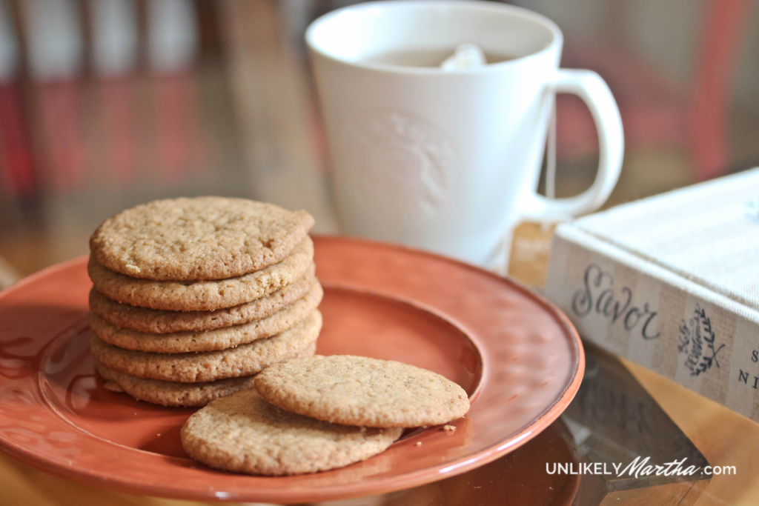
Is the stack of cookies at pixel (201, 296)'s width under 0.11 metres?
yes
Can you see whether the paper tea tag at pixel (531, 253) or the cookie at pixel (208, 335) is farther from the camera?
paper tea tag
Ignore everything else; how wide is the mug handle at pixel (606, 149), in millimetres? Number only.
40
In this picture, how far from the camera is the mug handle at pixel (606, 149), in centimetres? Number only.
45.4
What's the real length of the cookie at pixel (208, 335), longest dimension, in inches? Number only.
2.8
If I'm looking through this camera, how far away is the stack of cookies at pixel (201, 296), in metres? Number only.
0.363
